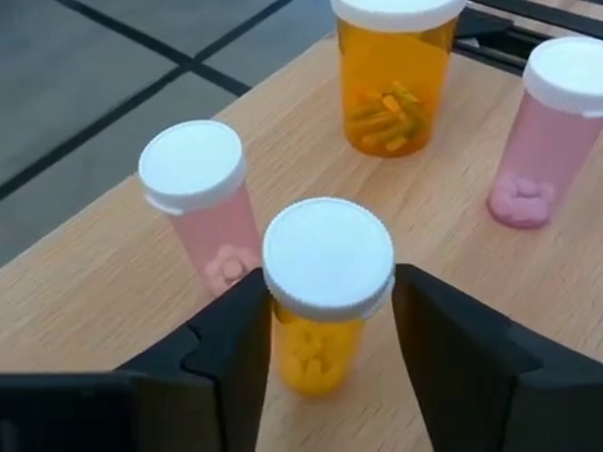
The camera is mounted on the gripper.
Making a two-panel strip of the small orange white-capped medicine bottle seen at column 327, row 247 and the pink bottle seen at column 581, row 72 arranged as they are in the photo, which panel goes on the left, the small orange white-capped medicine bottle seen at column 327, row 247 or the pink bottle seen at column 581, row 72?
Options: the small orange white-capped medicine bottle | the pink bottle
the small orange white-capped medicine bottle
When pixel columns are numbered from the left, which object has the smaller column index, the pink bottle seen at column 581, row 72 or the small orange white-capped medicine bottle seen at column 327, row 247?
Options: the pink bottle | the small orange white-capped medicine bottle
the small orange white-capped medicine bottle
